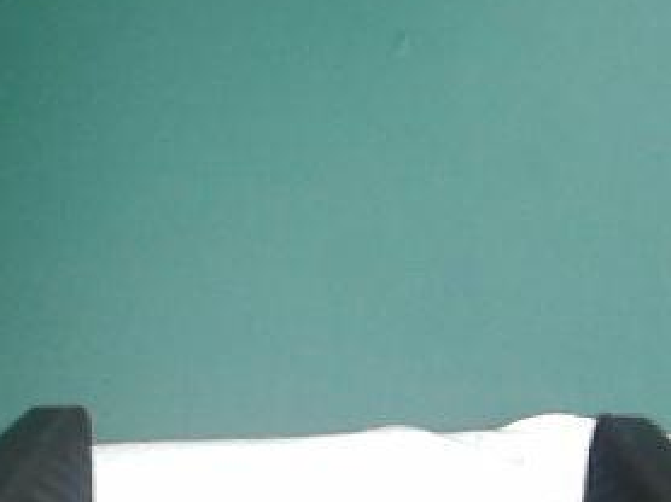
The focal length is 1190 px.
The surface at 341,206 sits 32 cm from the camera.
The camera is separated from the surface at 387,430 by 30 cm.
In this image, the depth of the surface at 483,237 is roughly 32 cm.
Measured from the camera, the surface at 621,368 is 31 cm away.
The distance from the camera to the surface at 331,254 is 32 cm.
